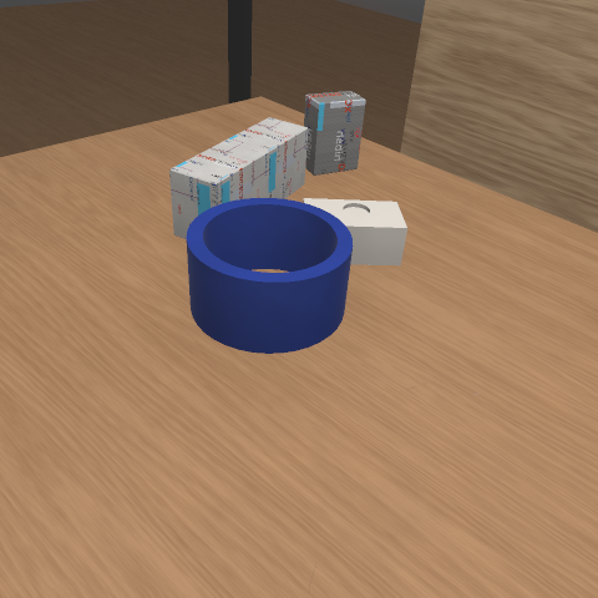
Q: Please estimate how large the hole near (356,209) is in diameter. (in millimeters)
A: roughly 19 mm
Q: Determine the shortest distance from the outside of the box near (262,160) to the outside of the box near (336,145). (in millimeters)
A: roughly 21 mm
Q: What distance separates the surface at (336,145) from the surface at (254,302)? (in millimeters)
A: roughly 251 mm
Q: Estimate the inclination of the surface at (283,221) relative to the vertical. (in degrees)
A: roughly 0°
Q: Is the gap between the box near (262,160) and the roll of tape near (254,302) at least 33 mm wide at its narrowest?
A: no
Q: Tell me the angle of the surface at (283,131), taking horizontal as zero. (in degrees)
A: roughly 0°
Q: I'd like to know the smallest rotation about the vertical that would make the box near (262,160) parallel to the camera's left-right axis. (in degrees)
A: roughly 62°
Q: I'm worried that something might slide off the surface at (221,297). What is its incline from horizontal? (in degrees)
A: roughly 90°
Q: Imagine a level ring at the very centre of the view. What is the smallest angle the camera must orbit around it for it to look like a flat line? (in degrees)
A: roughly 36°
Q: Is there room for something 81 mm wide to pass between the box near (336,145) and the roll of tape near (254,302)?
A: yes
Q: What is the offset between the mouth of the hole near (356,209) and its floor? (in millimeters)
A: roughly 3 mm
